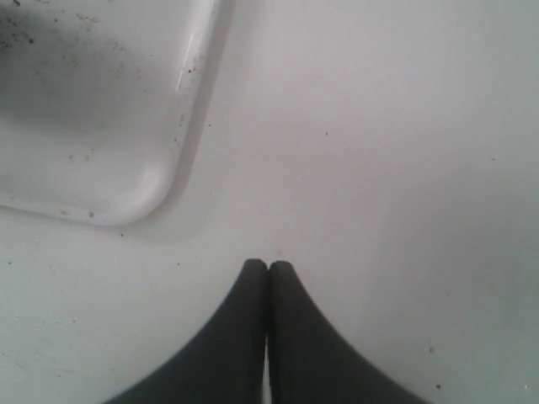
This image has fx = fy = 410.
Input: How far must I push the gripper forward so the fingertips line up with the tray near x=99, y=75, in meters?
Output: About 0.153 meters.
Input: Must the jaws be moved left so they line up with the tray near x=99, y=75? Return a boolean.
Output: True
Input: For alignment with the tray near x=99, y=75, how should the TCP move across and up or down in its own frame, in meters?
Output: Left by 0.097 meters and up by 0.046 meters.
